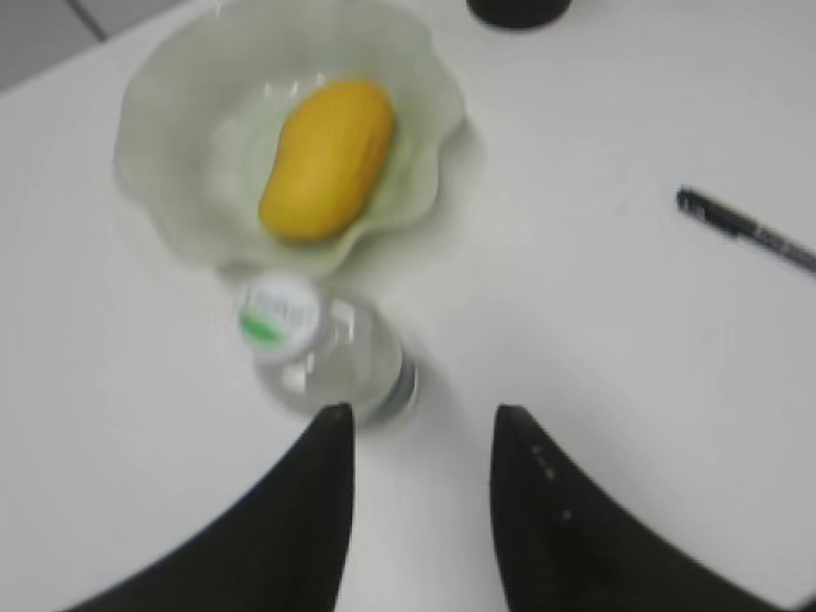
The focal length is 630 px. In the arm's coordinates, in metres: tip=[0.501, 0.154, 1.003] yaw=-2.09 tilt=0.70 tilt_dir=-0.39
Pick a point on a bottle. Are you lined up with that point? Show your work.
Bottle: at (324, 349)
Where the gripper would land if lowered straight down: (459, 487)
Offset right in the image: about -0.043 m
Offset up in the image: about 0.045 m
Image right, in the arm's axes = (cos(yaw), sin(yaw)) = (cos(-2.09), sin(-2.09)) = (-0.496, -0.868)
Image up, in the arm's axes = (-sin(yaw), cos(yaw)) = (0.868, -0.496)
Move = offset right * image right + offset up * image up = -0.043 * (-0.496, -0.868) + 0.045 * (0.868, -0.496) = (0.060, 0.015) m
New position = tip + move = (0.501, 0.154) + (0.060, 0.015) = (0.561, 0.169) m
Distance to move = sqrt(0.060^2 + 0.015^2) = 0.062 m
Lined up (within 0.02 m)? 0.062 >= 0.02, so no
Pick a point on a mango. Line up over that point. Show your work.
Mango: at (335, 137)
Where the gripper would land if lowered straight down: (459, 487)
Offset right in the image: about -0.066 m
Offset up in the image: about 0.192 m
Image right, in the arm's axes = (cos(yaw), sin(yaw)) = (cos(-2.09), sin(-2.09)) = (-0.496, -0.868)
Image up, in the arm's axes = (-sin(yaw), cos(yaw)) = (0.868, -0.496)
Move = offset right * image right + offset up * image up = -0.066 * (-0.496, -0.868) + 0.192 * (0.868, -0.496) = (0.199, -0.038) m
New position = tip + move = (0.501, 0.154) + (0.199, -0.038) = (0.700, 0.116) m
Distance to move = sqrt(0.199^2 + (-0.038)^2) = 0.203 m
Lined up already (within 0.02 m)? 0.203 >= 0.02, so no
